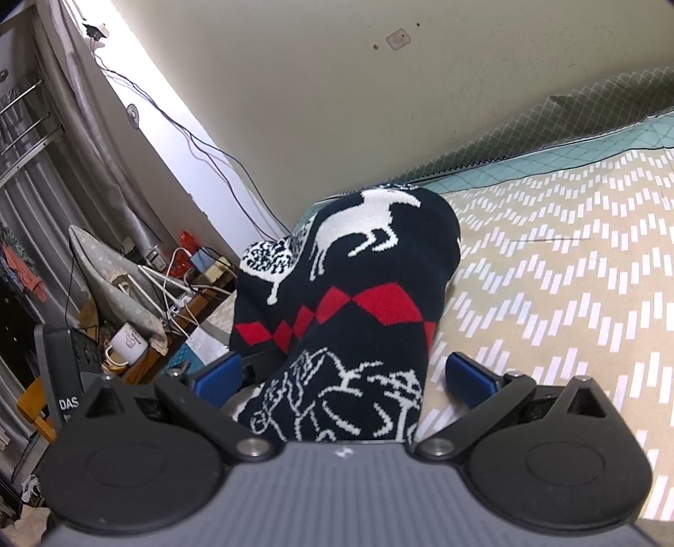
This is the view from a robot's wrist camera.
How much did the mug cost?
Can't tell from the photo
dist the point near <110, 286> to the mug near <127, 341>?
Approx. 14.2 cm.
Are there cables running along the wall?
Yes, dark cables hang along the wall.
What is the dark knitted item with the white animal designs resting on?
The patterned bed
